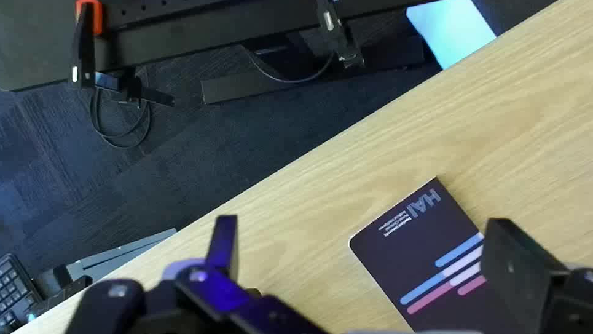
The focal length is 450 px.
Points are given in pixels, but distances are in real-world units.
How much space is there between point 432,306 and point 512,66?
11.66 inches

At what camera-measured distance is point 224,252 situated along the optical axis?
0.128 metres

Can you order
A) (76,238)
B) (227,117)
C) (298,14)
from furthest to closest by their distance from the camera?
1. (76,238)
2. (227,117)
3. (298,14)

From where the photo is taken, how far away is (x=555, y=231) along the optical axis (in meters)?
0.527

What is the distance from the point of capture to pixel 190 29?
50.5 centimetres

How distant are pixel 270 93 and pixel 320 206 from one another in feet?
2.566

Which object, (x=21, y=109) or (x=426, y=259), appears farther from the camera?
(x=21, y=109)

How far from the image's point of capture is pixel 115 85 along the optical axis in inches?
22.33

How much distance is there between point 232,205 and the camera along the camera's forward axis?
0.599 metres

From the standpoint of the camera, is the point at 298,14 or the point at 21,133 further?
the point at 21,133

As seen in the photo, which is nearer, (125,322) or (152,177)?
(125,322)

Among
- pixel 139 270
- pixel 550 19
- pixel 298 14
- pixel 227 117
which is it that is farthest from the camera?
pixel 227 117

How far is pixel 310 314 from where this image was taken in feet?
1.913

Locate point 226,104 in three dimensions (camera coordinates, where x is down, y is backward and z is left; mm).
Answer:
(-184, -1334, 208)

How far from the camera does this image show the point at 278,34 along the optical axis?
488mm

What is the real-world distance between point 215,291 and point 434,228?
1.567ft

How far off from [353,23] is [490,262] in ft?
3.928

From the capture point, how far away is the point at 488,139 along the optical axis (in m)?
0.535

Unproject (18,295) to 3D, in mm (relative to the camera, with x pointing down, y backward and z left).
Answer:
(244, -829, 528)

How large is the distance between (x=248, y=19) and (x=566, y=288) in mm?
440

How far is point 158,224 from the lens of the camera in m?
1.399

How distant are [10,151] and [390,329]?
1.439 metres

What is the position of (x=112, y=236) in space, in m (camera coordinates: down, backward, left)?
(0.225, -1.430, 0.594)
